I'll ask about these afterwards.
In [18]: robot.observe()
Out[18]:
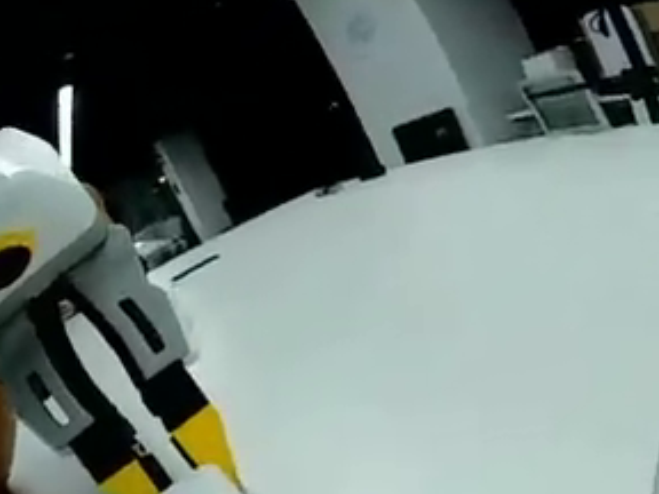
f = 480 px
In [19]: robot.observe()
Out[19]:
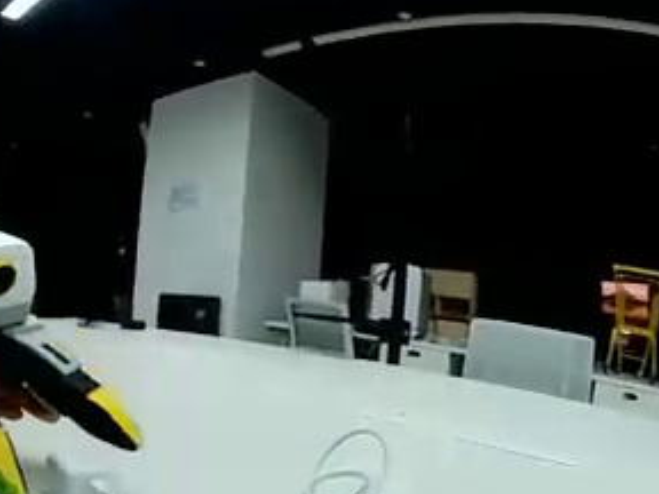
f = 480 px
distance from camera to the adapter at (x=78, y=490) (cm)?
about 21.4 centimeters
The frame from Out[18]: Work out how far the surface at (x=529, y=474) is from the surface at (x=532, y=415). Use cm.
about 3.7 centimeters
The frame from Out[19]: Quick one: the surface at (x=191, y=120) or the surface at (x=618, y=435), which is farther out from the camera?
the surface at (x=191, y=120)
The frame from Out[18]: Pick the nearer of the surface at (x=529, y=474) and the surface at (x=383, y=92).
the surface at (x=529, y=474)
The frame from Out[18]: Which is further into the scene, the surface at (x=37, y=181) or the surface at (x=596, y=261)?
the surface at (x=596, y=261)
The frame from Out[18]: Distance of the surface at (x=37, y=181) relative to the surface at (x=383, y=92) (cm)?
about 307.3 centimeters
